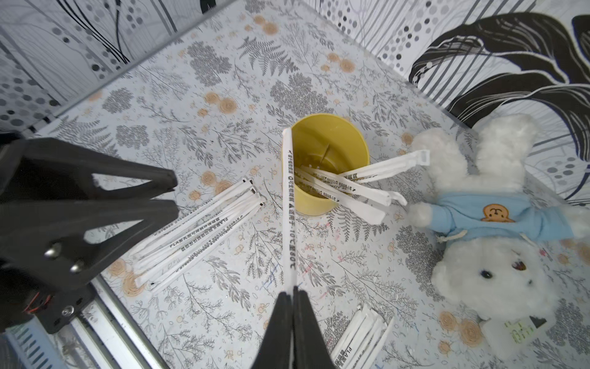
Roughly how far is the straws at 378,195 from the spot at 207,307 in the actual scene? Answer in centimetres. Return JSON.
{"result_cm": 32.1}
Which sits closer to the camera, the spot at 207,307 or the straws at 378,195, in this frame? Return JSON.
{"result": "straws at 378,195"}
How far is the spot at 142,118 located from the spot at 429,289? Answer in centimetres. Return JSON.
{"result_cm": 64.4}
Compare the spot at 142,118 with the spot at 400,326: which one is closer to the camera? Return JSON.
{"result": "spot at 400,326"}
